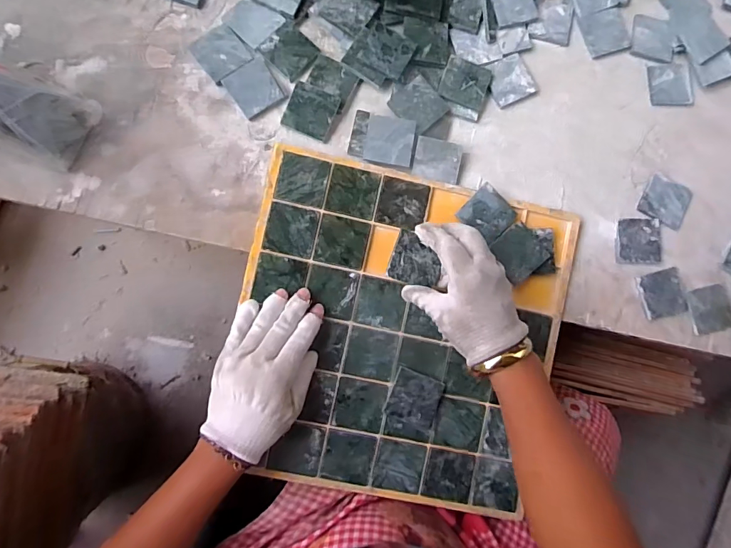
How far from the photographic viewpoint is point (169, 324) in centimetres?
90.6

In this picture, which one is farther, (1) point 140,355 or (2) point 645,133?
(1) point 140,355

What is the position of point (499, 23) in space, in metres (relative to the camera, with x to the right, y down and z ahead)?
(0.148, -0.275, 0.483)

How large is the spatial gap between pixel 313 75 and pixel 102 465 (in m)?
0.62

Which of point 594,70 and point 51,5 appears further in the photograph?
point 594,70

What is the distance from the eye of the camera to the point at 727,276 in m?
0.48

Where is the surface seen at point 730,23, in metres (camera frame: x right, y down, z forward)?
(0.429, -0.295, 0.516)

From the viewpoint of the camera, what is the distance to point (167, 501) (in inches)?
14.25

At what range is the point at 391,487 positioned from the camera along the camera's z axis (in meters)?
0.44

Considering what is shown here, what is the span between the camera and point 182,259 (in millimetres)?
921

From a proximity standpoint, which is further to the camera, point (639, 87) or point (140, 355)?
point (140, 355)

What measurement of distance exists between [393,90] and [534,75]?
0.16m

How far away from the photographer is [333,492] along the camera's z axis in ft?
1.42

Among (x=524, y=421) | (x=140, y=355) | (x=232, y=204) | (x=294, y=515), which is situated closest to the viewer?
(x=524, y=421)

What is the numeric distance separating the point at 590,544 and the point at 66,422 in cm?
54.0

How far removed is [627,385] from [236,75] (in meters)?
0.64

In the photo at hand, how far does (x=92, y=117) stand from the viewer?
17.32 inches

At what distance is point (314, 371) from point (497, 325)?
184 millimetres

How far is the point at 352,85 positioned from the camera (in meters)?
0.47

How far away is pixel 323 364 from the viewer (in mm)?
438

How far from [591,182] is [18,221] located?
3.326 ft

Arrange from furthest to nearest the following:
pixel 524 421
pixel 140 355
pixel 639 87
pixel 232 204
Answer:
1. pixel 140 355
2. pixel 639 87
3. pixel 232 204
4. pixel 524 421

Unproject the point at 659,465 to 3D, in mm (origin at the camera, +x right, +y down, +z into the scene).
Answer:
(628, 409, 938)
